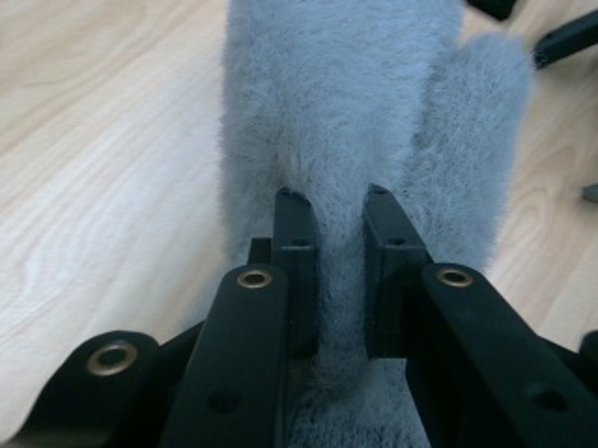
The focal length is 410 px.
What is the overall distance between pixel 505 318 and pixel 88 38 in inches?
9.54

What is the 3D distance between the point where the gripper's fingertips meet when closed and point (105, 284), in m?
0.12

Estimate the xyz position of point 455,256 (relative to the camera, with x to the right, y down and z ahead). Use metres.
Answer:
(0.051, 0.011, 0.131)

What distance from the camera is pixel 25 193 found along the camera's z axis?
189 mm

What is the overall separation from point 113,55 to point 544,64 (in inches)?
10.08

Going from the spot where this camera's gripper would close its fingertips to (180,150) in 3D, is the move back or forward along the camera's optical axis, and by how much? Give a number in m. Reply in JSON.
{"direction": "forward", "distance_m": 0.095}

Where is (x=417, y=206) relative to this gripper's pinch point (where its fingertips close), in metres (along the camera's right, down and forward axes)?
(0.027, -0.008, 0.018)

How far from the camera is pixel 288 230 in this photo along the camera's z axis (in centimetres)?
9.1

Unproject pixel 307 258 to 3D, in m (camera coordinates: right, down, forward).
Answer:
(0.002, 0.007, 0.084)

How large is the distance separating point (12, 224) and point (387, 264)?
0.588 feet

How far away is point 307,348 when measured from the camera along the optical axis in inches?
3.39

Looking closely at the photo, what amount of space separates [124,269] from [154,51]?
121 mm

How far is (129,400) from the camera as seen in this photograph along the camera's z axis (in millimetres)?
52

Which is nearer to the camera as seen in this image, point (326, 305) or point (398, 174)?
point (326, 305)

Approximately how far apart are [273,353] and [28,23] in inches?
9.69

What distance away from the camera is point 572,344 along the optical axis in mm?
203

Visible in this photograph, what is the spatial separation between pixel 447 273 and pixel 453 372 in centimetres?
2.2

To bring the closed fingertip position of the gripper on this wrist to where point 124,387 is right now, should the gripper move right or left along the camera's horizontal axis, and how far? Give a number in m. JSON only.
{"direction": "left", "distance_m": 0.034}

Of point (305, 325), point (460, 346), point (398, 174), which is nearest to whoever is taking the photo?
point (460, 346)

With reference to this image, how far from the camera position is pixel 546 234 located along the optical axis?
221mm

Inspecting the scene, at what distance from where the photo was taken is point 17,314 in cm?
17.3

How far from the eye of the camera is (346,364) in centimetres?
9.6

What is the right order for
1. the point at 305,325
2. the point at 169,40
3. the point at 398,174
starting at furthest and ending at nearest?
1. the point at 169,40
2. the point at 398,174
3. the point at 305,325

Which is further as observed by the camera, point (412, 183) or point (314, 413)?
point (412, 183)

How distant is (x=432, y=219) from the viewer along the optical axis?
129 millimetres

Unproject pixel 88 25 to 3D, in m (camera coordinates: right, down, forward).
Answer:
(-0.115, -0.109, 0.221)

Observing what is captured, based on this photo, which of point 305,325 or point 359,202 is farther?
point 359,202
